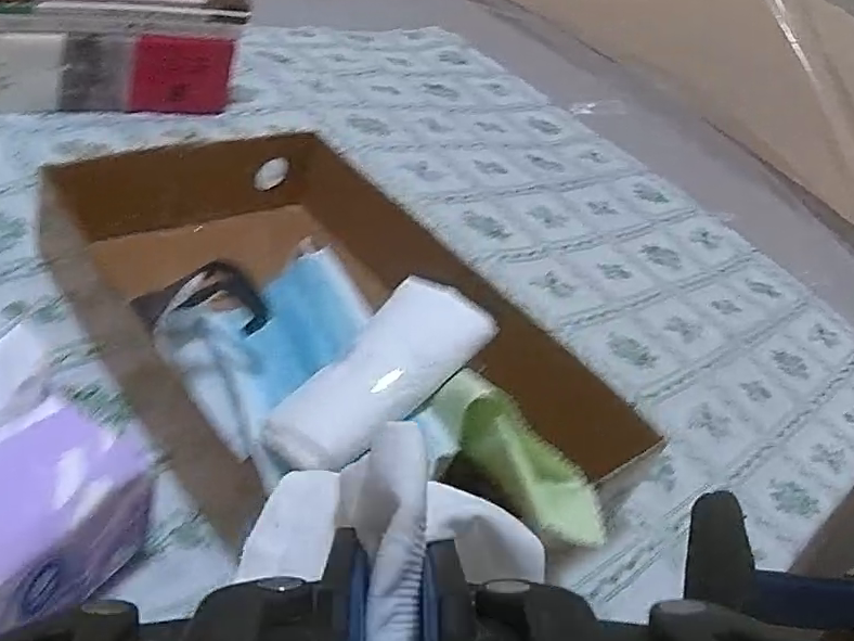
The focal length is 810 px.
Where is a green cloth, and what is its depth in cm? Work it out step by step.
Position in the image: (527, 469)
Endpoints: (444, 386), (599, 546)
Span in pixels = √((599 − 444)² + (546 − 386)²) = 223 px
Real span ≈ 10.3 cm
Distance = focal length × real span ÷ span in pixels = 810 × 10.3 ÷ 223 = 37.4 cm
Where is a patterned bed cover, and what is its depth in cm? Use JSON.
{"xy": [637, 206], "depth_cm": 86.2}
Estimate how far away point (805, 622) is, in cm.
23.4
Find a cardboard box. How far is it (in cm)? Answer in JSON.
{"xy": [543, 385], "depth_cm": 47.0}
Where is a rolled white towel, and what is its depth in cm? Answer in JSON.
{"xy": [382, 371], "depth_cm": 37.9}
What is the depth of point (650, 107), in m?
1.202
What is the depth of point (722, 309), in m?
0.741
